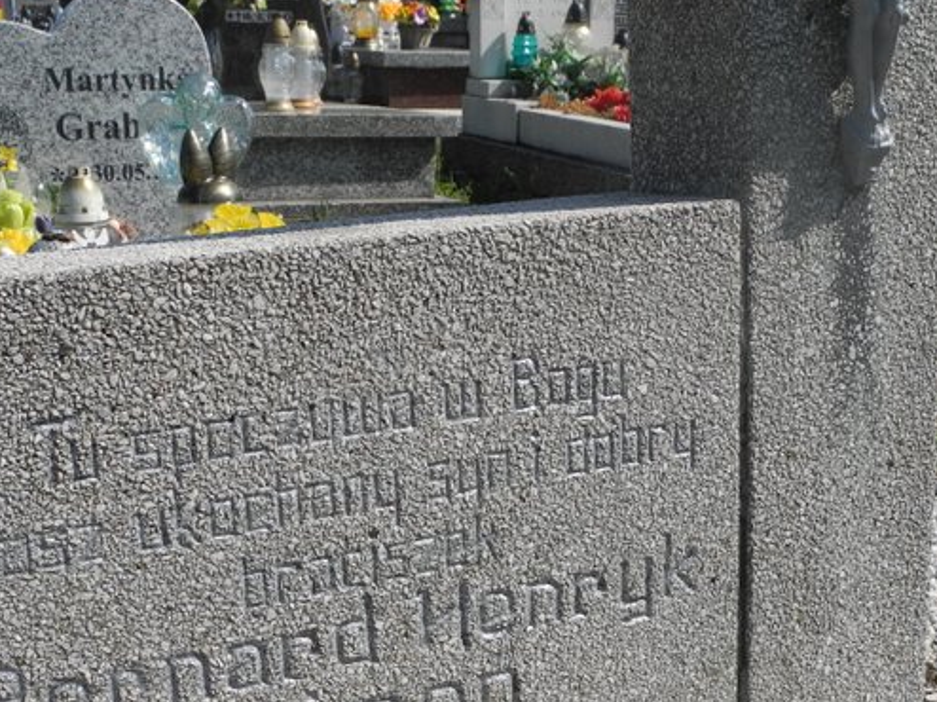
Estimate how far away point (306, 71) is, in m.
4.807
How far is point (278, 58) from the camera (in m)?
4.721
